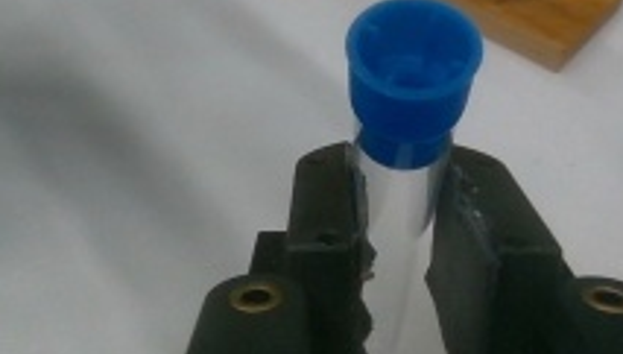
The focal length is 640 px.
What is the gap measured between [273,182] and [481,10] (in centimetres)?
13.6

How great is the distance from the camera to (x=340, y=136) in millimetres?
281

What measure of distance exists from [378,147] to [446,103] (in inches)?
0.47

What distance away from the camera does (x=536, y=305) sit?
75mm

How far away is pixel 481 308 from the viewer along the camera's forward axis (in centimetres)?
7.7

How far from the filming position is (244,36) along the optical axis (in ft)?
1.066

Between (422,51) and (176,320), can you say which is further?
(176,320)

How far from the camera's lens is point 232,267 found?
24.2 cm

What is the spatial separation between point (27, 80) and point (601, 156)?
0.879ft

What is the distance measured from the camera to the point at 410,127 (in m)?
0.070

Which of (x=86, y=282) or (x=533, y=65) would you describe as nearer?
(x=86, y=282)

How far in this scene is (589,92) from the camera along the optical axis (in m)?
0.289

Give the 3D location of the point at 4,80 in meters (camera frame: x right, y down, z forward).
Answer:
(-0.149, -0.047, 0.313)

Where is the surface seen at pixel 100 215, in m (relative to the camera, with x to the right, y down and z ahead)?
(-0.085, 0.015, 0.260)

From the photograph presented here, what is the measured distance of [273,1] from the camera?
1.118ft

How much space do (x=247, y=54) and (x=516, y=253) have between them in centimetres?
25.9

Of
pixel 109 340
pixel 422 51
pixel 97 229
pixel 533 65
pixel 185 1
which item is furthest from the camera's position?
pixel 185 1

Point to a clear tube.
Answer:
[402, 191]
